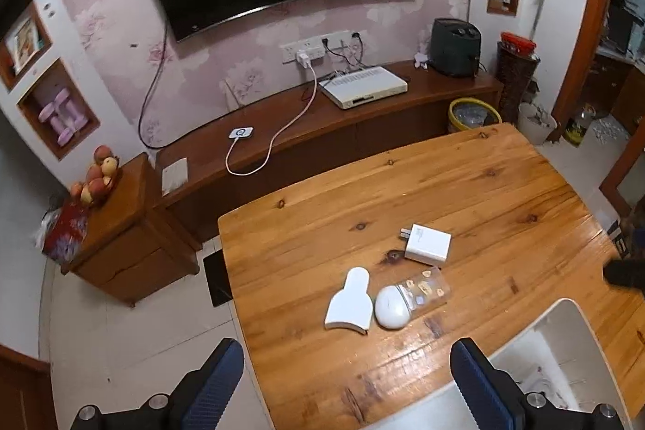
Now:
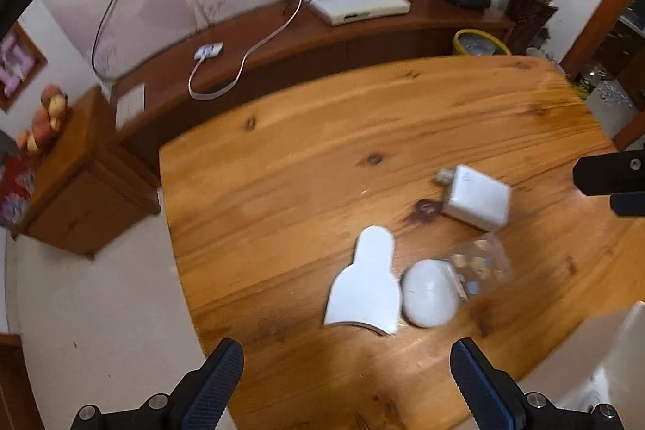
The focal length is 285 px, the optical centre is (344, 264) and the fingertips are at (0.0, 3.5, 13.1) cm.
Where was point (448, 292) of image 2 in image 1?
[404, 305]
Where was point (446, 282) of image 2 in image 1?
[402, 298]
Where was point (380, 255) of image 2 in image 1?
[361, 284]
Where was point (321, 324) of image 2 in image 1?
[324, 327]
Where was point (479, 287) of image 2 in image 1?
[424, 300]
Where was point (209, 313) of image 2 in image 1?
[253, 322]
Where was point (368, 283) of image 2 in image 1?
[352, 300]
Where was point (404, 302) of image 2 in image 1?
[375, 313]
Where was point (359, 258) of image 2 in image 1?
[347, 287]
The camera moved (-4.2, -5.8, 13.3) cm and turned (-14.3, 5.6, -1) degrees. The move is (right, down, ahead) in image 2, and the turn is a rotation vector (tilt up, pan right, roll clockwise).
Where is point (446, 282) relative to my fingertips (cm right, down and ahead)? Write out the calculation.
In image 1: (402, 298)
Lens distortion: small
Without the rotation = (402, 298) rotated by (14.3, -5.6, 1) degrees = (373, 227)
Disparity in x = 373 − 446 = -73 px
Pixels from centre = 373 − 344 = 29 px
Depth = (focal length × move right − pixels from centre × move ahead) / disparity = (285 × (-4.2) − 29 × 13.3) / (-73) = (-1197 − 385.7) / (-73) = -1582.7 / (-73) = 21.7 cm
Right of the camera ≈ 8.2 cm
Down from the camera ≈ 1.4 cm
From the fingertips = (right, down, depth) − fingertips = (8.2, 1.4, 21.7) − (0.0, 3.5, 13.1) = (8.2, -2.1, 8.6) cm
Is that point where the fingertips would close? no
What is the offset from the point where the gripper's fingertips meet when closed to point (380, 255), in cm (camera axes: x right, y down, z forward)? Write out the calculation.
In image 1: (361, 284)
Lens distortion: small
Without the rotation = (361, 284) rotated by (14.3, -5.6, 1) degrees = (333, 212)
Disparity in x = 333 − 380 = -47 px
Pixels from centre = 333 − 344 = -11 px
Depth = (focal length × move right − pixels from centre × move ahead) / disparity = (285 × (-4.2) − (-11) × 13.3) / (-47) = (-1197 − (-146.3)) / (-47) = -1050.7 / (-47) = 22.4 cm
Right of the camera = (x − centre x) × depth / focal length = (380 − 344) × 22.4 / 285 = 2.8 cm
Down from the camera = (y − centre y) × depth / focal length = (255 − 264) × 22.4 / 285 = -0.7 cm
From the fingertips = (right, down, depth) − fingertips = (2.8, -0.7, 22.4) − (0.0, 3.5, 13.1) = (2.8, -4.2, 9.3) cm
Is that point where the fingertips would close? no
